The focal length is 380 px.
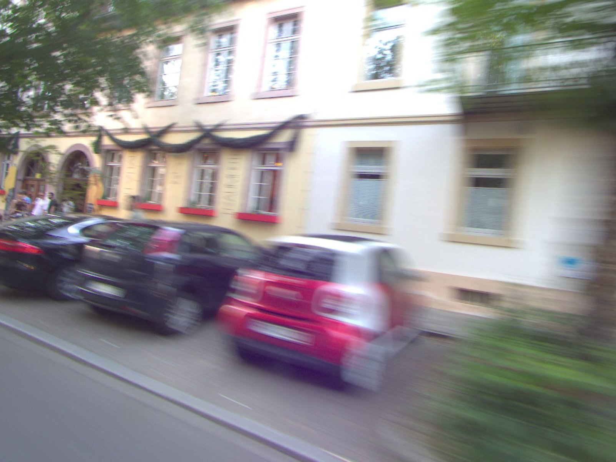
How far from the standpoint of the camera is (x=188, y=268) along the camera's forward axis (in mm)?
5101

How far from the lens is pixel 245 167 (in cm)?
1168

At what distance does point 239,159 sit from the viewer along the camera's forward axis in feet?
38.6

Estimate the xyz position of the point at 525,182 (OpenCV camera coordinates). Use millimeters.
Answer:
(4642, -994, 8123)

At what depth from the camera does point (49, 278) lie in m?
5.80

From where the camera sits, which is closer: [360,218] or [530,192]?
[530,192]

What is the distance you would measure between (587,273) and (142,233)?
16.2 ft

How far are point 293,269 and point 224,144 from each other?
28.1 ft

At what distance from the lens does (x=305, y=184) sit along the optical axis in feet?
34.9

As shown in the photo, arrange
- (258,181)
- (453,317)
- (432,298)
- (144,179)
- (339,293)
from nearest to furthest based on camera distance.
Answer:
1. (339,293)
2. (453,317)
3. (432,298)
4. (258,181)
5. (144,179)

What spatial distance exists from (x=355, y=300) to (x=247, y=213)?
8.00m

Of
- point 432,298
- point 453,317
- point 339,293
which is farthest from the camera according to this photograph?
point 432,298

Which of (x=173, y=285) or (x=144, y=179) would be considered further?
(x=144, y=179)

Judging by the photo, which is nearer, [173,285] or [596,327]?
[596,327]

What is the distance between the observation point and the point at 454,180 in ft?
28.8

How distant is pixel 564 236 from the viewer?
25.3ft

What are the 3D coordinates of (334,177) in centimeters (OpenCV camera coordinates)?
(71, -138, 1025)

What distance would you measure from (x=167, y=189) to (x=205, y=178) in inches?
52.5

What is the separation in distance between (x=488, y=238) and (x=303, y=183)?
4.95 meters

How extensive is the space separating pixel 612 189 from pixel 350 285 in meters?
2.27

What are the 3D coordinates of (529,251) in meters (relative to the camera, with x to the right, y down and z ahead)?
(4.65, 0.42, 7.96)

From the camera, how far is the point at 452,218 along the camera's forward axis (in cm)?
872

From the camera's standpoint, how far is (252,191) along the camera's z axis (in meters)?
11.6
